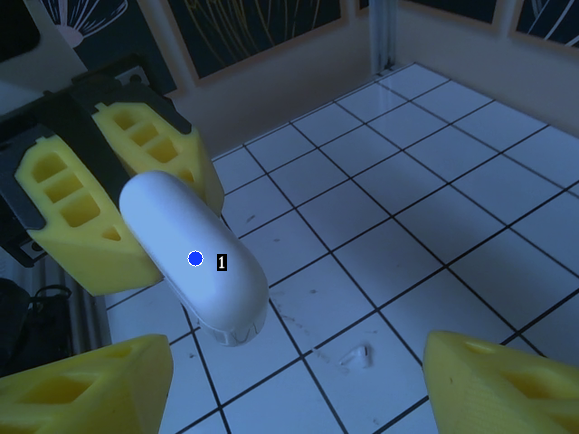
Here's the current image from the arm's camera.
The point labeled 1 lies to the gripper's left.
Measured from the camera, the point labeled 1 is 9.2 centimeters away.
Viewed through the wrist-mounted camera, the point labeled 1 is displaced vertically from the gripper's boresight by 2.3 centimeters up.
